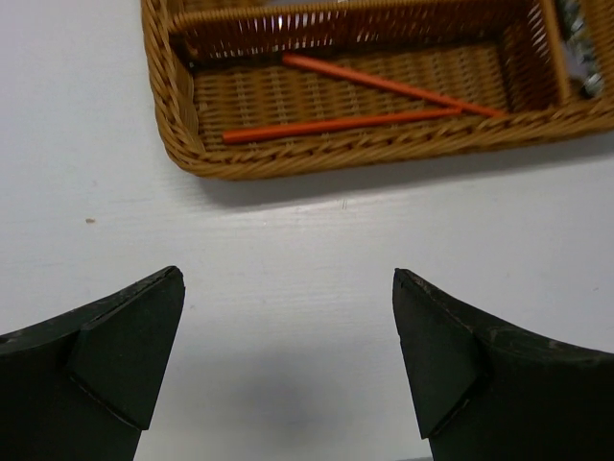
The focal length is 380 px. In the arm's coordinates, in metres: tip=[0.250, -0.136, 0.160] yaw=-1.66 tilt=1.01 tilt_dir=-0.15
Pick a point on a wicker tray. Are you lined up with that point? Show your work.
Wicker tray: pixel (491, 53)
Spot straight below the gripper: (277, 278)
Error right in the image: about 0.174 m
Error up in the image: about 0.184 m
Image right, in the arm's axes = (cos(yaw), sin(yaw)) = (cos(-1.66), sin(-1.66)) = (-0.089, -0.996)
Image up, in the arm's axes = (-sin(yaw), cos(yaw)) = (0.996, -0.089)
Move = error right * image right + error up * image up = 0.174 * (-0.089, -0.996) + 0.184 * (0.996, -0.089) = (0.168, -0.190) m
Target = tip + move = (0.250, -0.136) + (0.168, -0.190) = (0.418, -0.326) m
Length of the move = sqrt(0.168^2 + (-0.190)^2) = 0.254 m
Lined up (within 0.02 m)? 0.254 >= 0.02, so no
